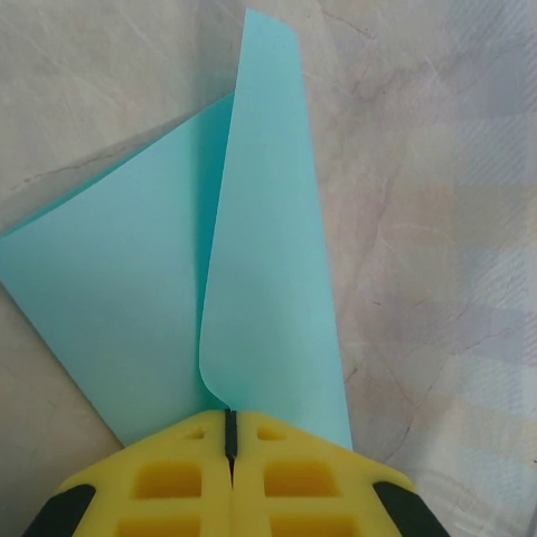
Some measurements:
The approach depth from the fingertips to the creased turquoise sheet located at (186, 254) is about 0.7 centimeters.
